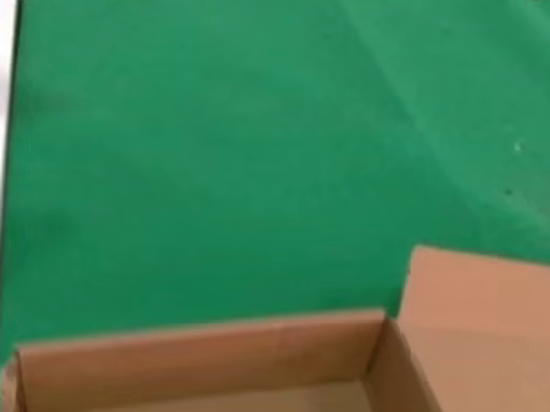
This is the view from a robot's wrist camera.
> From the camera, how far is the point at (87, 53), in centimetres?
The camera is 55.3 cm from the point at (87, 53).
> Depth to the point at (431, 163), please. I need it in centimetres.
Its depth is about 52.1 cm.
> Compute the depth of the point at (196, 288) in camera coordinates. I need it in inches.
Depth: 16.0 in.
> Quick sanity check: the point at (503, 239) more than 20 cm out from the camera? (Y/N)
Y
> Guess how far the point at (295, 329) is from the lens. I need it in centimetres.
It's 33.9 cm away.
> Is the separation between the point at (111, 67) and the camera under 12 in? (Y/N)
N
